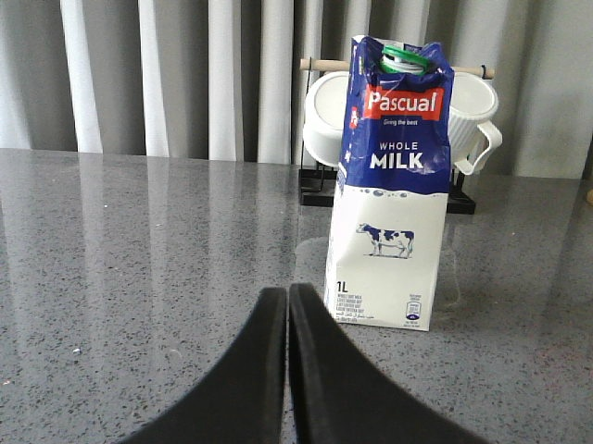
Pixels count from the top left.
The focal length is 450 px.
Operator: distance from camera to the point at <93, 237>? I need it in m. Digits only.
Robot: 0.456
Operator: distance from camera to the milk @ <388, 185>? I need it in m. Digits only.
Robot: 0.300
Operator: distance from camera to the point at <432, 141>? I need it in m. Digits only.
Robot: 0.290
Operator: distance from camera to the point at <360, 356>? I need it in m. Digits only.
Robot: 0.078
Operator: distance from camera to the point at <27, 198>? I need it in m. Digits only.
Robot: 0.550
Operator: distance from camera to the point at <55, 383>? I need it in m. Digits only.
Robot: 0.266
